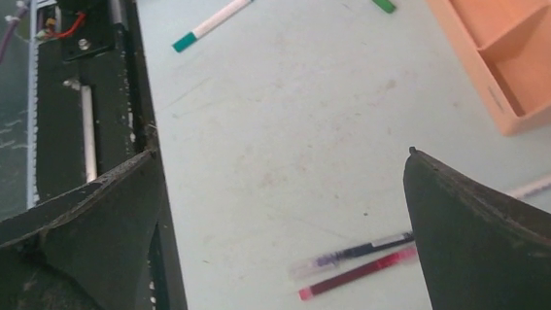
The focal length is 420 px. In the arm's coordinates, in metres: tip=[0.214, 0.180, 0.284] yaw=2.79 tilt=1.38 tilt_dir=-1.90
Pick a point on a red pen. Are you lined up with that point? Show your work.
Red pen: pixel (405, 254)
Where the gripper would land, going straight down: (323, 265)
Offset right in the image ~ 0.075 m
Offset up in the image ~ 0.007 m
Image right, in the arm's axes = (cos(yaw), sin(yaw)) = (cos(2.79), sin(2.79)) = (-0.939, 0.344)
Image up, in the arm's axes = (-sin(yaw), cos(yaw)) = (-0.344, -0.939)
Move = offset right * image right + offset up * image up = 0.075 * (-0.939, 0.344) + 0.007 * (-0.344, -0.939) = (-0.073, 0.019) m
New position = tip + move = (0.214, 0.180) + (-0.073, 0.019) = (0.141, 0.199) m
Length of the move = sqrt((-0.073)**2 + 0.019**2) = 0.075 m
Lined up (within 0.02 m)? 0.075 >= 0.02, so no
